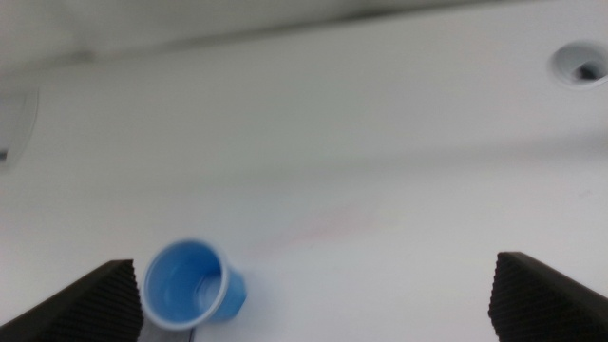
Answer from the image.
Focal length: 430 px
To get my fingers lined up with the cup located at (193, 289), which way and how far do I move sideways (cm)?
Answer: Left: 11.0 centimeters
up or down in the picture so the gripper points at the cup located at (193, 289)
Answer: Down
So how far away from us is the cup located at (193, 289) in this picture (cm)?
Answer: 39.8 centimeters
